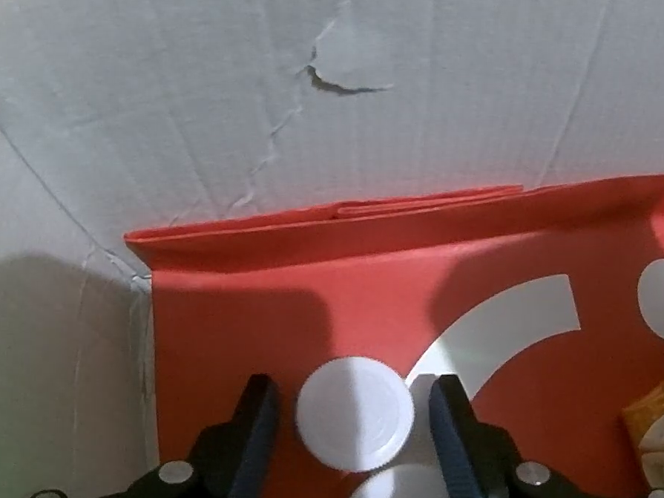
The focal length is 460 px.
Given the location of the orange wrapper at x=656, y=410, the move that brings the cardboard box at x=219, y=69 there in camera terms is 0.119 metres right, 0.081 metres down and 0.035 metres forward.
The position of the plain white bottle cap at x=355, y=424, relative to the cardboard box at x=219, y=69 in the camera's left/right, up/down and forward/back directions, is 0.026 metres right, 0.076 metres down and 0.031 metres forward.
